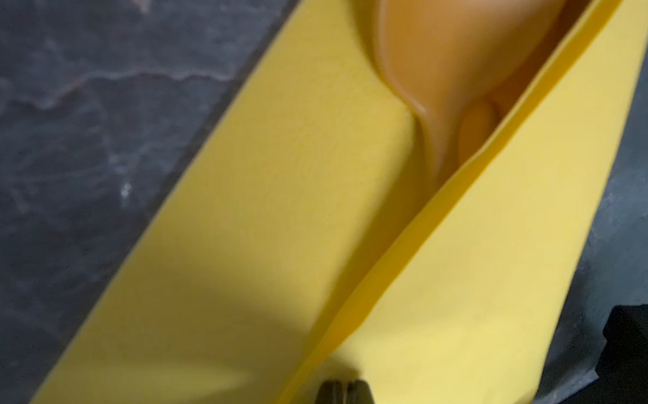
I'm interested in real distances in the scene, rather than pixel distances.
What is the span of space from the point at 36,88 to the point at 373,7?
0.175 feet

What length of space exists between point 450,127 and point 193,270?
58mm

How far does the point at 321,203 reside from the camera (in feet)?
0.247

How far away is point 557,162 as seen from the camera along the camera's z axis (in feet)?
0.299

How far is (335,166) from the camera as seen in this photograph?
73 millimetres

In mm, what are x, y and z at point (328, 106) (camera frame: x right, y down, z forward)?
(1, -17, 68)

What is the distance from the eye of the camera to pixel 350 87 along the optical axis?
6.8 cm

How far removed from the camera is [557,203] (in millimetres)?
99

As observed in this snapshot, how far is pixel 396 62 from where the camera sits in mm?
65

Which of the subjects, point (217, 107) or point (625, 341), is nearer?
point (217, 107)

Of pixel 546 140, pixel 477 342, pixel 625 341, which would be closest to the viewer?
pixel 546 140

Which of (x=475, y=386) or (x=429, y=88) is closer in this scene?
(x=429, y=88)

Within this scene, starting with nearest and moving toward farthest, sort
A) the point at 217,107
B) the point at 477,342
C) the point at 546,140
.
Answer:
the point at 217,107 → the point at 546,140 → the point at 477,342

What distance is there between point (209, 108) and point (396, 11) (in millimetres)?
36

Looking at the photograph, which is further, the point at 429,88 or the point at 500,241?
the point at 500,241

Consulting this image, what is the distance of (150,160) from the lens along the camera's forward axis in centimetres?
6.2

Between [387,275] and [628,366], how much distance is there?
123 millimetres

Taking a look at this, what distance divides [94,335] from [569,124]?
0.112m

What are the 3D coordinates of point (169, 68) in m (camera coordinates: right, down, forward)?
(-0.024, -0.020, 0.058)

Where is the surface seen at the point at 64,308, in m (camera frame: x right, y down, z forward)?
(-0.044, 0.017, 0.065)

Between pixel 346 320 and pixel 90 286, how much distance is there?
0.053 metres

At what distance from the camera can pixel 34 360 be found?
6.6 centimetres

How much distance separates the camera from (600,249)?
14.8 cm
